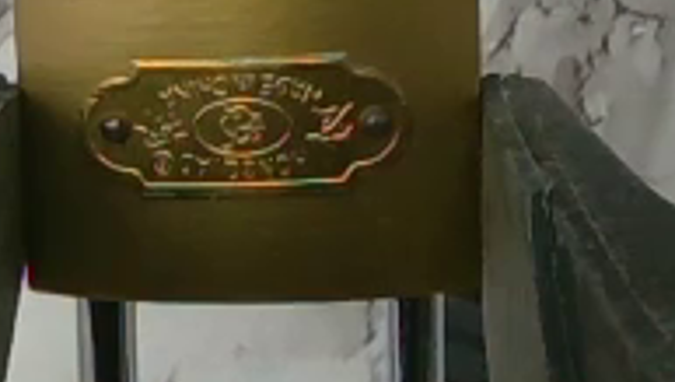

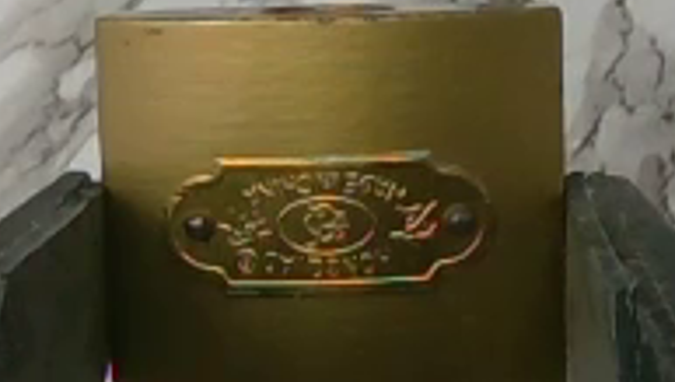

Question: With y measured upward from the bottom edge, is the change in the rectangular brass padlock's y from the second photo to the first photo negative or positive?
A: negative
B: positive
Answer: B: positive

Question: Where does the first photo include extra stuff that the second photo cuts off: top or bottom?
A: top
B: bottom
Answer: B: bottom

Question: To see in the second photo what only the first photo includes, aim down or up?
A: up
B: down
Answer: B: down

